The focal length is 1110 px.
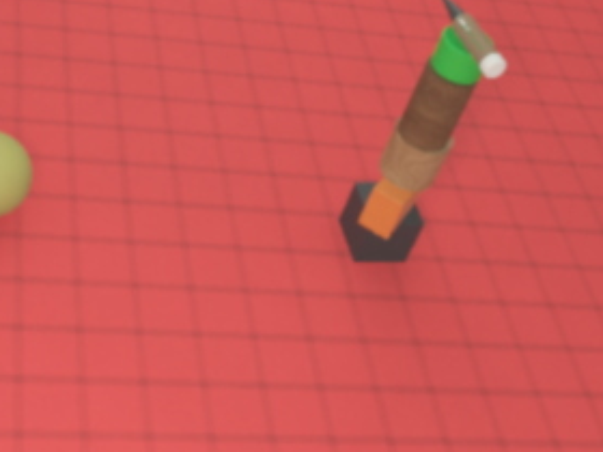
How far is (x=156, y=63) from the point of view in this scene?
3.376 feet

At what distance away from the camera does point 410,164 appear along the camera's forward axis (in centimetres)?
85.2

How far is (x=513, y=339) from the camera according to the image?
0.92m

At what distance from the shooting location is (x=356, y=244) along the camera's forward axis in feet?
3.01

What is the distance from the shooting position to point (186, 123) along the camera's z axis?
983 mm

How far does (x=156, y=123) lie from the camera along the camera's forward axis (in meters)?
0.97
